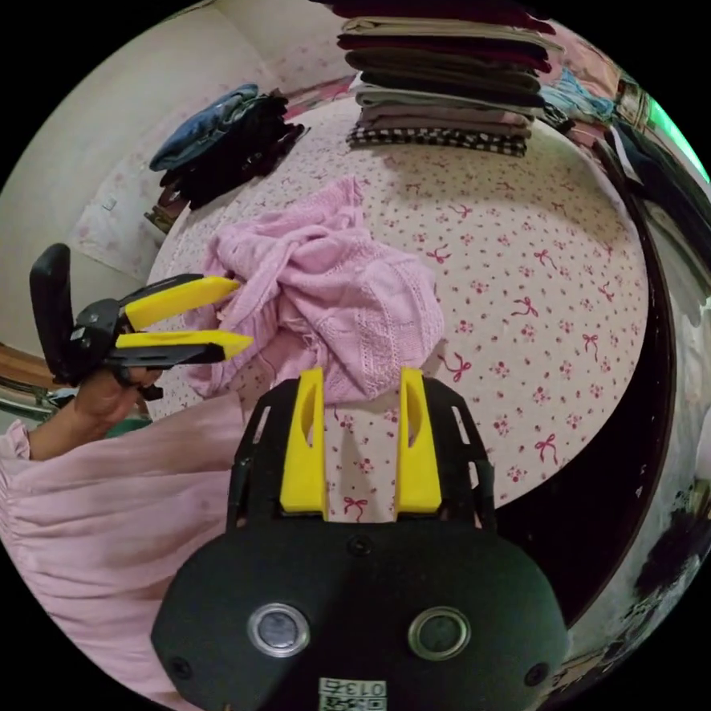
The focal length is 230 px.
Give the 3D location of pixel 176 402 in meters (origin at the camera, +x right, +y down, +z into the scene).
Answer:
(-0.340, 0.082, 0.341)

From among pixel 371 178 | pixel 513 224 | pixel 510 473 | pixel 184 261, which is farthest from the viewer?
pixel 184 261

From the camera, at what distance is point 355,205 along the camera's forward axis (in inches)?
12.22

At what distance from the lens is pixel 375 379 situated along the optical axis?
204mm

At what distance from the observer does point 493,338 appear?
0.210 m

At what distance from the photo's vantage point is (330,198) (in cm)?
31.2

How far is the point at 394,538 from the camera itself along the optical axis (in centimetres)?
4.3

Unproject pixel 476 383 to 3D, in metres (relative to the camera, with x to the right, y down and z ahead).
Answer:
(0.121, 0.027, 0.205)

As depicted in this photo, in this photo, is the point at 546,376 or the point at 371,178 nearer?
the point at 546,376

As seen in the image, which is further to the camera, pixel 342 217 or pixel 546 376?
pixel 342 217

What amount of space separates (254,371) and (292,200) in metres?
0.330

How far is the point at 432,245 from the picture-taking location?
25.9 cm

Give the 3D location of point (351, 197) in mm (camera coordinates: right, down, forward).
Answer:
(-8, -250, 310)

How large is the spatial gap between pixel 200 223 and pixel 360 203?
0.537 meters

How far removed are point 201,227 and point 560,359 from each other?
32.40 inches

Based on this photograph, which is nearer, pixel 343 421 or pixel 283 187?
pixel 343 421

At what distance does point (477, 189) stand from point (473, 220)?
0.258 ft

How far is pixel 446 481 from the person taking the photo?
0.061 m

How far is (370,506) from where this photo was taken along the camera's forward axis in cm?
20.3

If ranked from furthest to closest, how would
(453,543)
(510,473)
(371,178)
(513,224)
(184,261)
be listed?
1. (184,261)
2. (371,178)
3. (513,224)
4. (510,473)
5. (453,543)

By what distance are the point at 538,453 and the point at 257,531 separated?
24.7 cm

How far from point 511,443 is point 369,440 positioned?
0.146 metres

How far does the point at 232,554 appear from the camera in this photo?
37 mm
